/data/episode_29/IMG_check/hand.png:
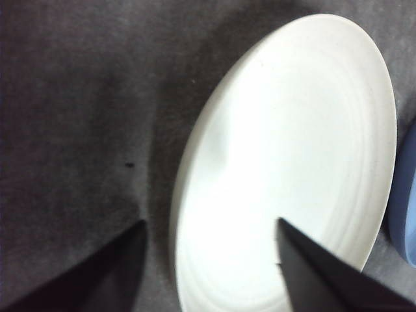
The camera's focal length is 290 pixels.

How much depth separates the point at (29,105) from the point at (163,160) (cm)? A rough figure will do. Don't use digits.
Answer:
Four centimetres.
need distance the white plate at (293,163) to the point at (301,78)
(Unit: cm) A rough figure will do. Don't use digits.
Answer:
Five centimetres.
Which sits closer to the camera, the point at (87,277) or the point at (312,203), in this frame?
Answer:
The point at (87,277).
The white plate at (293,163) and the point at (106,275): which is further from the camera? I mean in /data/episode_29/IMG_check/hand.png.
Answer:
The white plate at (293,163).
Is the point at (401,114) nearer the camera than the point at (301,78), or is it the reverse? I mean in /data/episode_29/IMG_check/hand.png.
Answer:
The point at (301,78).
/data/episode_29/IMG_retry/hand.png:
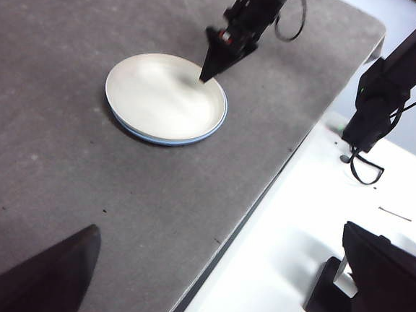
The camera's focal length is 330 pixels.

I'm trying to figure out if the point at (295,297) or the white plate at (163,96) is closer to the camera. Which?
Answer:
The point at (295,297).
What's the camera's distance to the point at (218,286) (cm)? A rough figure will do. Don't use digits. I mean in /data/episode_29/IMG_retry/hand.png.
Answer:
Forty-two centimetres.
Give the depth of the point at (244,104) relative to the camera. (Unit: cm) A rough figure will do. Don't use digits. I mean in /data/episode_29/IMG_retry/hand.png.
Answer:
Sixty-three centimetres.
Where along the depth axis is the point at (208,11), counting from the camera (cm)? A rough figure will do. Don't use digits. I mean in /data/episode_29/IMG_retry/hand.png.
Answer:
Eighty-one centimetres.
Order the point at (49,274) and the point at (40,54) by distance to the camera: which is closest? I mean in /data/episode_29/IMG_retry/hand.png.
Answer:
The point at (49,274).
